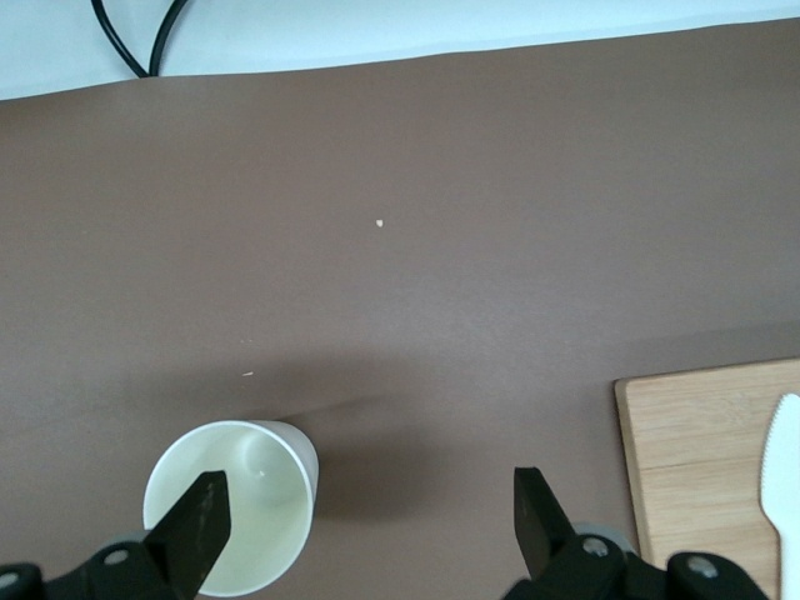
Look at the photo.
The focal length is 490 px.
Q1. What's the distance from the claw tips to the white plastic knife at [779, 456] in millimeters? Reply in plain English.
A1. My estimate: 265mm.

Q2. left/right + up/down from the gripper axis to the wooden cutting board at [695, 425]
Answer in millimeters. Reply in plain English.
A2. Move 187mm to the right and 29mm down.

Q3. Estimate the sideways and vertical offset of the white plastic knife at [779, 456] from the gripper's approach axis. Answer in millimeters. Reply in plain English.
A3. Shift 235mm to the right and 46mm down.

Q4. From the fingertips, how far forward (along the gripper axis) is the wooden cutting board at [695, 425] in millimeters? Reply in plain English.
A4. 119mm or so.

